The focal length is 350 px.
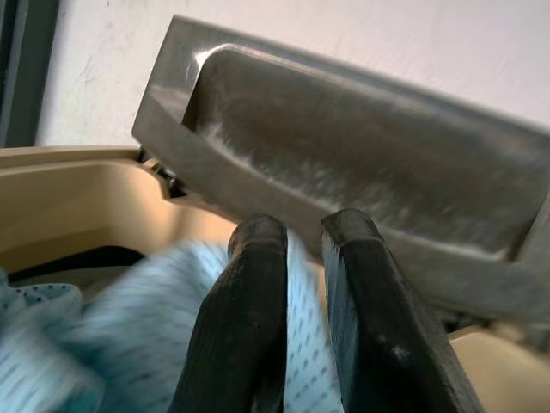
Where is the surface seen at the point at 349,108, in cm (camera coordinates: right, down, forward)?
(6.0, -7.5, 28.4)

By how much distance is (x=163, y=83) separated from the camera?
12.70 inches

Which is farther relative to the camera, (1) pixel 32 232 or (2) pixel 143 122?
(2) pixel 143 122

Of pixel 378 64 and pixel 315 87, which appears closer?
pixel 315 87

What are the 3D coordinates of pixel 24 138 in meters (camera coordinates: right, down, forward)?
(-0.419, -0.105, 0.582)

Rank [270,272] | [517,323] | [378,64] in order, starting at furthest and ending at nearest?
[378,64] → [517,323] → [270,272]

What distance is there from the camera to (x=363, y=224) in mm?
84

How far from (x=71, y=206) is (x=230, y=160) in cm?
13.3

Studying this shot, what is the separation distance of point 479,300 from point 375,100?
167mm

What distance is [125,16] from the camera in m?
0.510

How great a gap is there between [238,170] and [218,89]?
0.076 m

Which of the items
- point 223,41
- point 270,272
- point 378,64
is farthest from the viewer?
point 378,64

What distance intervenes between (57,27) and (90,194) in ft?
1.338

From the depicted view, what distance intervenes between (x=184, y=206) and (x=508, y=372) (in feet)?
0.915

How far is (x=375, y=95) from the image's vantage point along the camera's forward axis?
0.906 feet

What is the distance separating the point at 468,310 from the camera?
250 mm

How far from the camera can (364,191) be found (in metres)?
0.287

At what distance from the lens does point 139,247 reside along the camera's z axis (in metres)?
0.328

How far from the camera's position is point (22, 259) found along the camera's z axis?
0.832 feet

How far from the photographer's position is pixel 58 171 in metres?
0.260

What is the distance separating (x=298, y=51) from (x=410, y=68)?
216 millimetres

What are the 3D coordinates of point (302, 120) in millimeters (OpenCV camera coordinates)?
(23, -68, 298)

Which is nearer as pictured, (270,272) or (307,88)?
(270,272)
